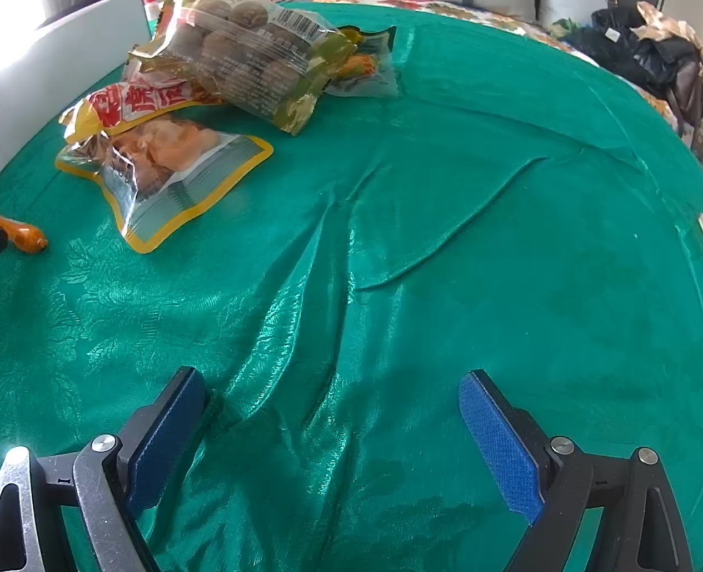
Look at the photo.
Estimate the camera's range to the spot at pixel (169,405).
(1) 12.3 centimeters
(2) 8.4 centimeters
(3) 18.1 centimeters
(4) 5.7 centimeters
2
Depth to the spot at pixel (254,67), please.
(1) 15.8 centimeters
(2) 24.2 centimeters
1
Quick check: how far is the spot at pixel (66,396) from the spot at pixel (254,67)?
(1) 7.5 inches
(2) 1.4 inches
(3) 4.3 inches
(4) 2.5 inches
1
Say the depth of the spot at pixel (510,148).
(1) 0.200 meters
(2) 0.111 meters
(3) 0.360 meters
1
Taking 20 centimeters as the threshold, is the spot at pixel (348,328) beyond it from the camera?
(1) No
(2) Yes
1
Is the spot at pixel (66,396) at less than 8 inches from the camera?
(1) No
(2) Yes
2
